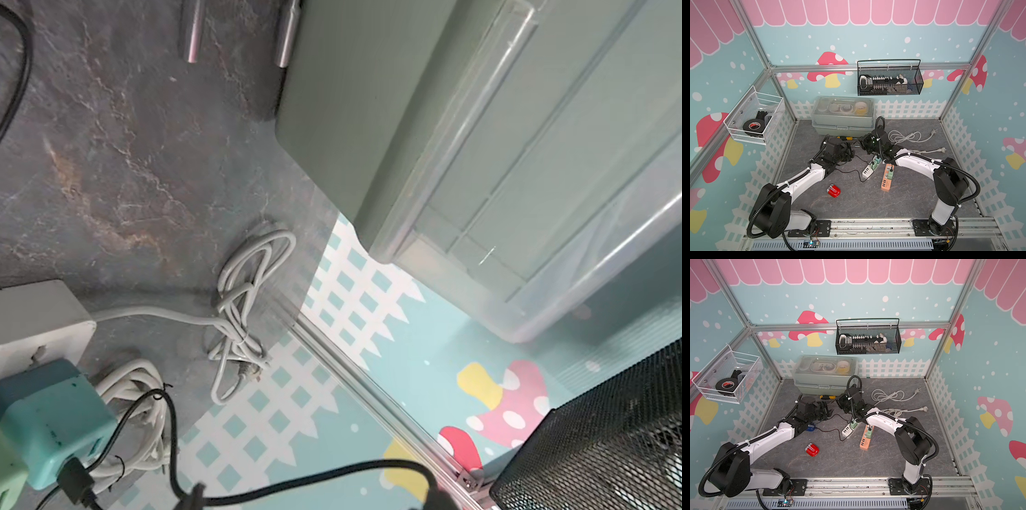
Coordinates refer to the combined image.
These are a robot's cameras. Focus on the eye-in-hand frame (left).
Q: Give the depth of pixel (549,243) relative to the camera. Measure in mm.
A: Approx. 253 millimeters.
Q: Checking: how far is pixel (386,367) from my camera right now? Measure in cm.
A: Approx. 83.5 centimeters.
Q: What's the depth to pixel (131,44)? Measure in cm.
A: Approx. 18.8 centimeters.
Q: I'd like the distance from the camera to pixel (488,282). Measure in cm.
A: Approx. 28.6 centimeters.
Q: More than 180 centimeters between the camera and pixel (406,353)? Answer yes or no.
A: No.
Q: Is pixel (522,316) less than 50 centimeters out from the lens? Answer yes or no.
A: Yes.
